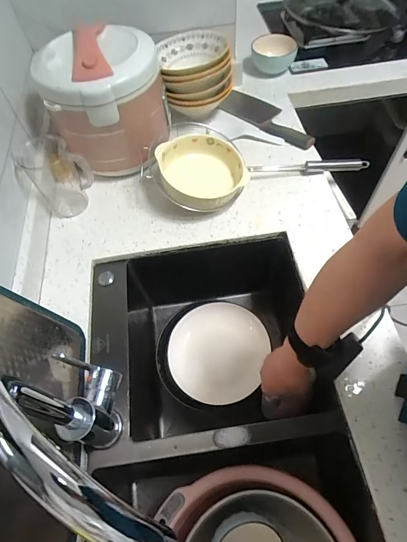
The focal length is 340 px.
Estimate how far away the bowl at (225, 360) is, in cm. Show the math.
Edge pixels: (167, 351), (271, 351)
True span ~ 19.0 cm
Apparent span = 271 - 167 = 104 px
Depth = focal length * true span / apparent span = 340 * 19.0 / 104 = 62.1 cm
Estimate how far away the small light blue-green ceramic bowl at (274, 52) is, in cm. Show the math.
Edge pixels: (251, 53), (297, 53)
True span ~ 12.1 cm
Apparent span = 297 - 251 = 46 px
Depth = focal length * true span / apparent span = 340 * 12.1 / 46 = 89.4 cm
